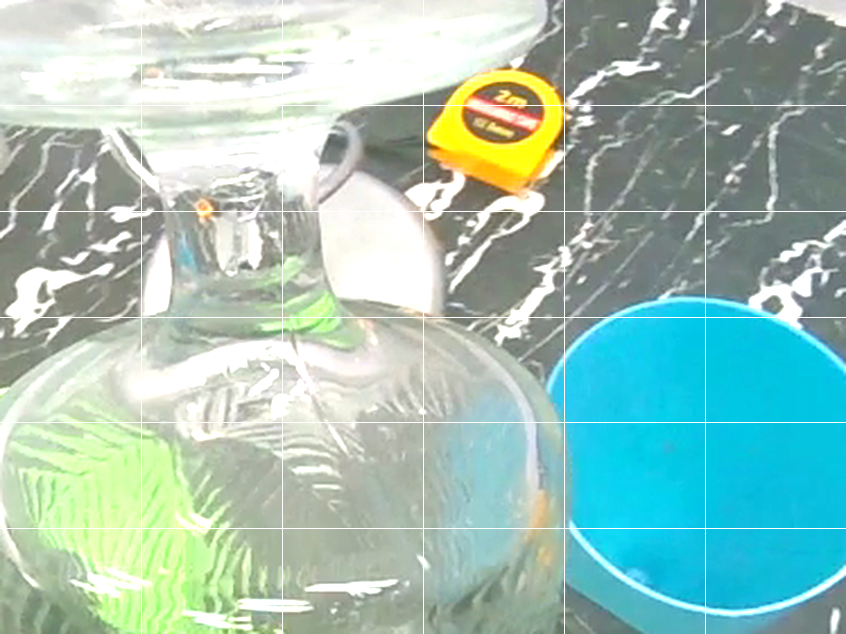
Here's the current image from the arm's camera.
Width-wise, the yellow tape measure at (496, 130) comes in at 58 mm.
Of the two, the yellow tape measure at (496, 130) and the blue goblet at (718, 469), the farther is the yellow tape measure.
